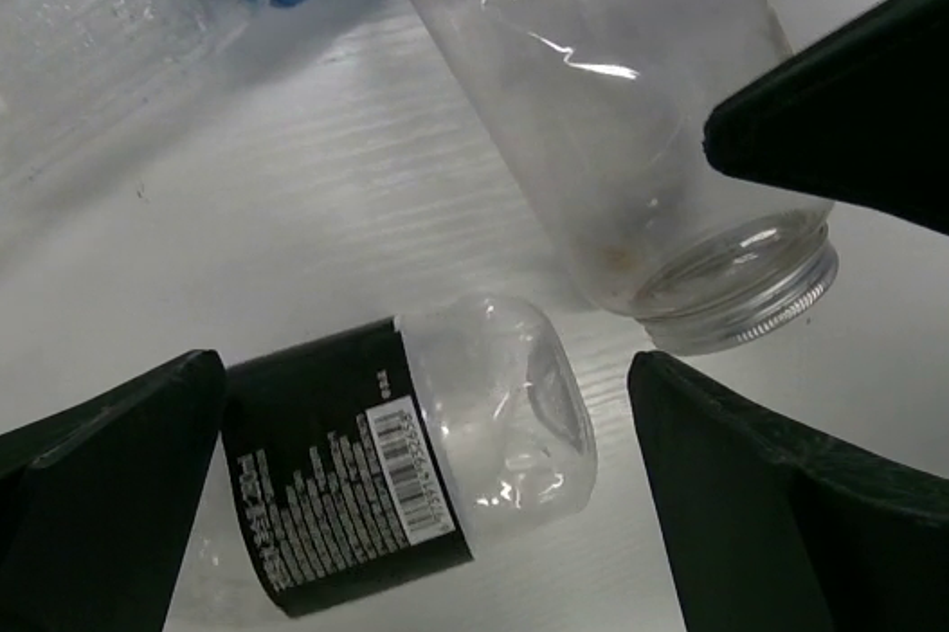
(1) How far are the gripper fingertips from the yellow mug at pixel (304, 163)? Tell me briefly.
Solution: I can't spot any yellow mug.
(2) Does this frame include the black-labelled bottle? (Y/N)
Solution: Y
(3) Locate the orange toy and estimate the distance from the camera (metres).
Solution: I don't see the orange toy anywhere in the frame.
